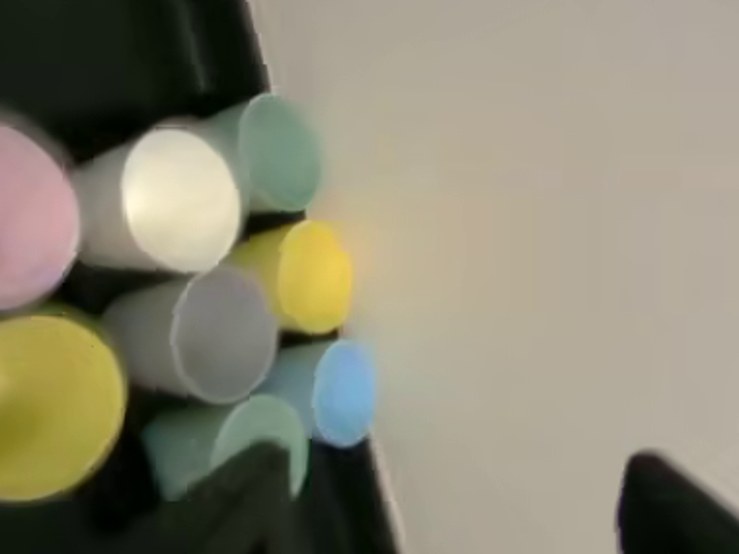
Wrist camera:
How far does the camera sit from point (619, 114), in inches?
13.9 inches
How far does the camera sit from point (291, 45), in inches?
17.7 inches
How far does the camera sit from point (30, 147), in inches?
11.5 inches
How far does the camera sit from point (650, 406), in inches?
15.5 inches
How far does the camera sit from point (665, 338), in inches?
14.8 inches
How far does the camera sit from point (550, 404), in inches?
16.8 inches
